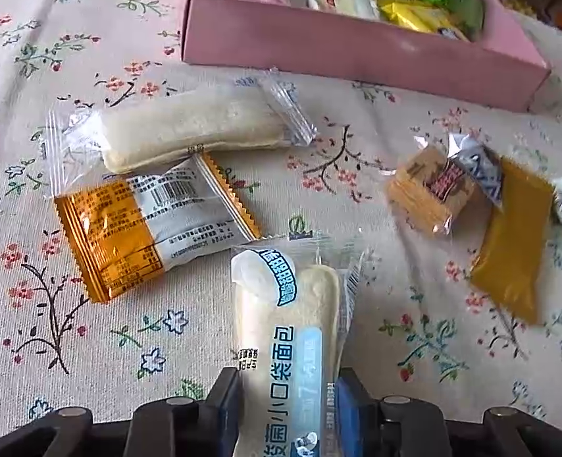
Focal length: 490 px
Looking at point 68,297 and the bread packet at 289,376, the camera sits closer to the bread packet at 289,376.
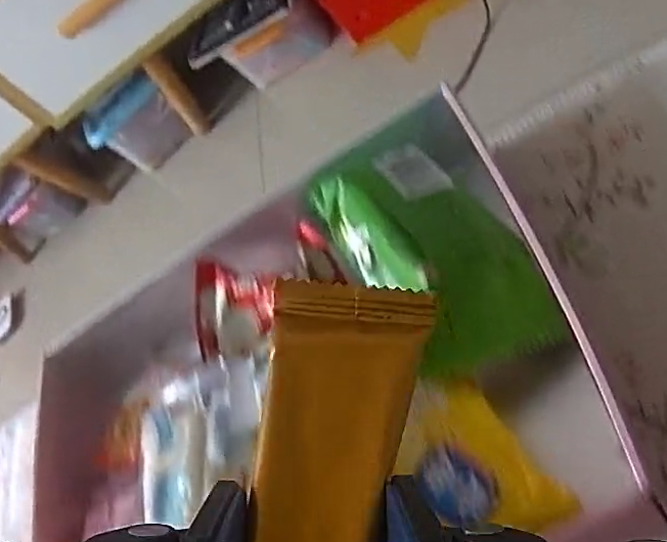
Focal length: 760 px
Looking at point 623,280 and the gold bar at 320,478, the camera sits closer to the gold bar at 320,478.
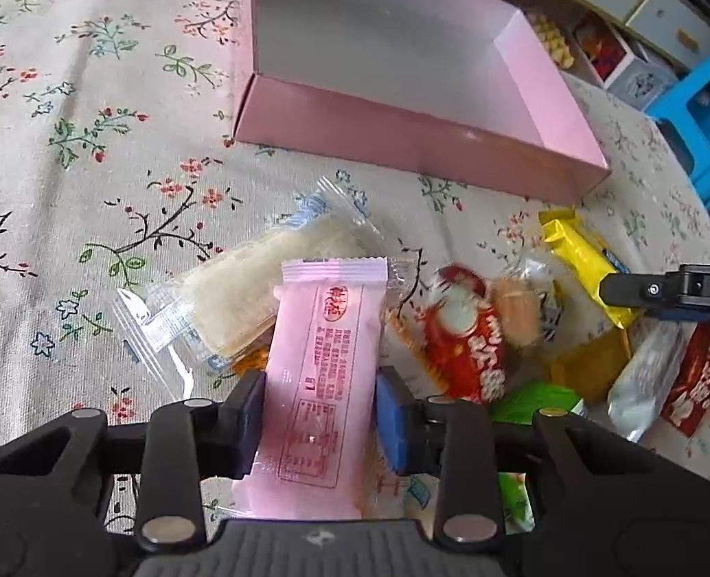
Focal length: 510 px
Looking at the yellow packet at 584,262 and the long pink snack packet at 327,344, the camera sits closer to the long pink snack packet.
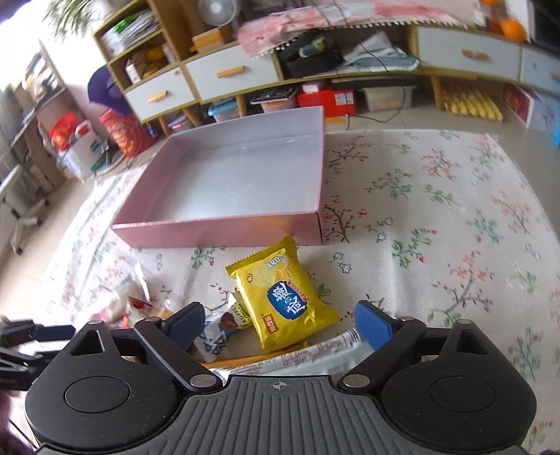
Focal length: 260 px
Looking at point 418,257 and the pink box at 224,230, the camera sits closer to point 418,257.
